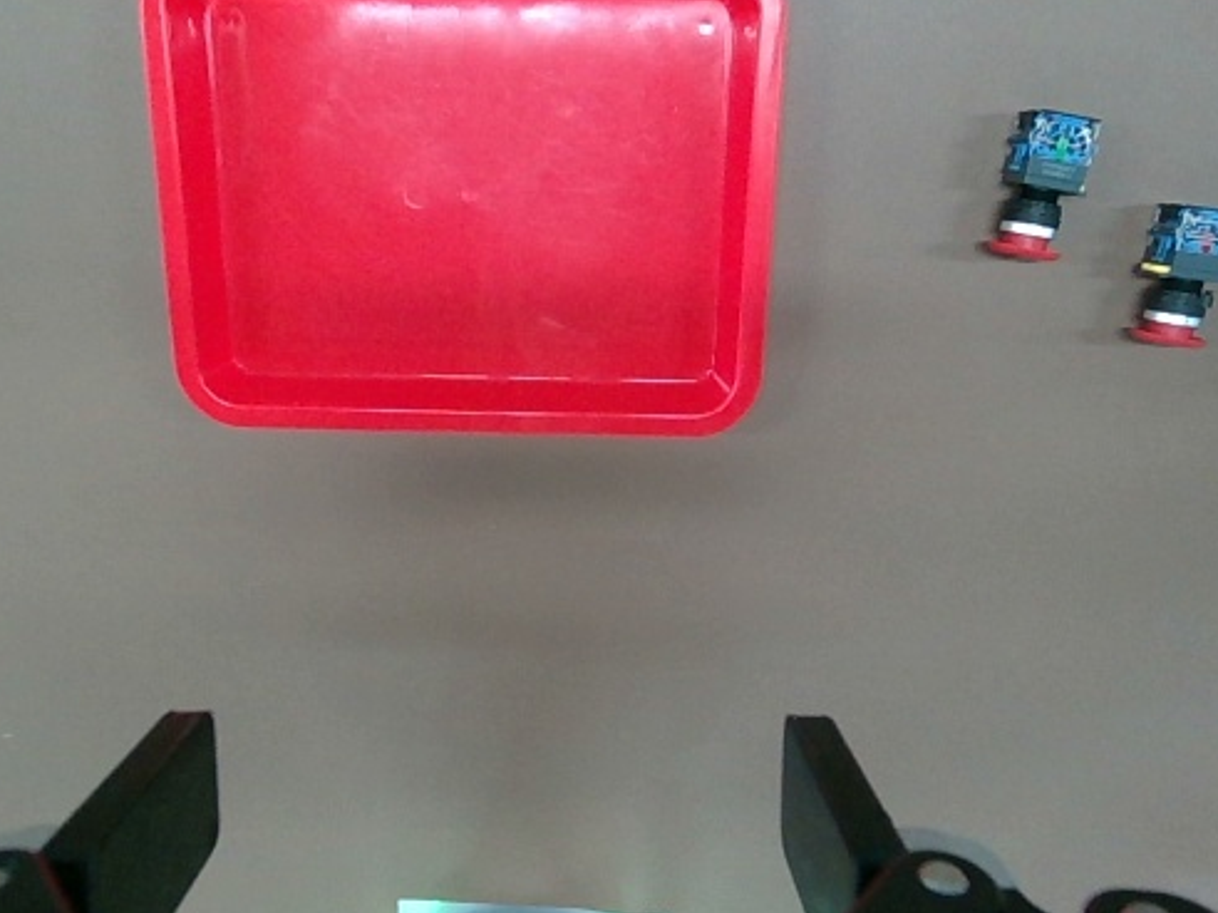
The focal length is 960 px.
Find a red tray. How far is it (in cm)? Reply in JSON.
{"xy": [470, 169], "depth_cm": 53.6}
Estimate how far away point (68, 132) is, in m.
0.54
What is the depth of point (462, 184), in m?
0.54
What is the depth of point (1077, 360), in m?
0.56
